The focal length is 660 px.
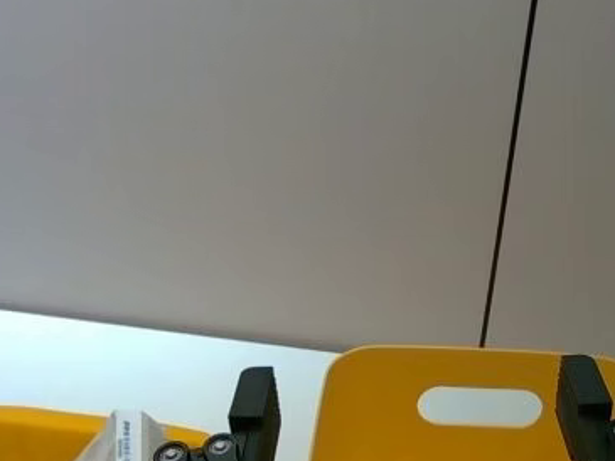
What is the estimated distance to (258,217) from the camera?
20.82 inches

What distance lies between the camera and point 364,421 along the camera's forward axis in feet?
1.373

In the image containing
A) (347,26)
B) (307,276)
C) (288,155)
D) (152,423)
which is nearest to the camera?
(152,423)

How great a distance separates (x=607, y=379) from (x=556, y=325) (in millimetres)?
117

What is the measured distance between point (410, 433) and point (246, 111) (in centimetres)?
25.0

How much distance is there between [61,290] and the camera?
24.30 inches

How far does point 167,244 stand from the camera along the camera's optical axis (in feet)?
1.853

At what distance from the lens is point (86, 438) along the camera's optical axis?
0.399m

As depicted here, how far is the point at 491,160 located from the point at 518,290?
11.2cm

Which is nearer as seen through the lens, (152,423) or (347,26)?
(152,423)

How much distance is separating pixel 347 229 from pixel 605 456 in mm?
382

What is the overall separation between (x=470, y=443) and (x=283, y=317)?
0.210 m

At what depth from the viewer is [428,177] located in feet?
1.548

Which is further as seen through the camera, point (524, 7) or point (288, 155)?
point (288, 155)

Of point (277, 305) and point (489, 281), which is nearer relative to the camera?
point (489, 281)

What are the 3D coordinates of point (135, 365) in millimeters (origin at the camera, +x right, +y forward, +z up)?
(-141, 561, -113)

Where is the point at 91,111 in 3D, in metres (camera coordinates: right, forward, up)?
(-0.156, 0.517, 0.086)

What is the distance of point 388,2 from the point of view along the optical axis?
0.420m

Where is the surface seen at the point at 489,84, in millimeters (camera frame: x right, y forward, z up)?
(118, 427, 95)

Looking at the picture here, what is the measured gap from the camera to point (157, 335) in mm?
598

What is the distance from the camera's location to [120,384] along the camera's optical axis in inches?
21.32

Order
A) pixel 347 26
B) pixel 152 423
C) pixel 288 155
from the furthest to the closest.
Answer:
1. pixel 288 155
2. pixel 347 26
3. pixel 152 423

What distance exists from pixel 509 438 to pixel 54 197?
401 mm
